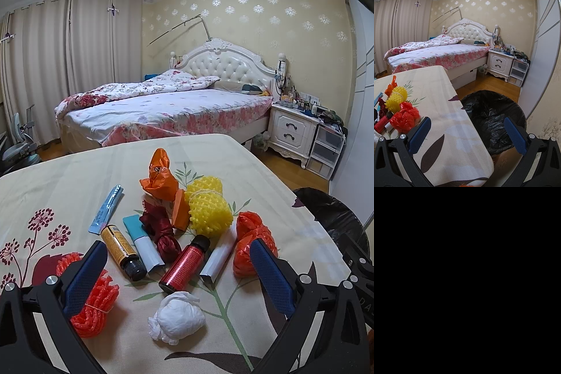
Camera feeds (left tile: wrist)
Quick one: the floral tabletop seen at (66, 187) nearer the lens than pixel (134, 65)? yep
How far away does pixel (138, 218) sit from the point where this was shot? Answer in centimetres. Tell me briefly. From the viewpoint of this photo, pixel (138, 218) is 23.2 centimetres away.
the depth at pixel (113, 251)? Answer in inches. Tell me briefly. The distance between the lens and pixel (113, 251) is 6.7 inches.
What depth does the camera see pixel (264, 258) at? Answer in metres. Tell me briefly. The depth of pixel (264, 258) is 0.092 metres.
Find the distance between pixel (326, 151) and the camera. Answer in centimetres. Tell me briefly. The estimated depth of pixel (326, 151) from the camera is 137.5 centimetres.
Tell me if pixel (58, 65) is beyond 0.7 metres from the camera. yep
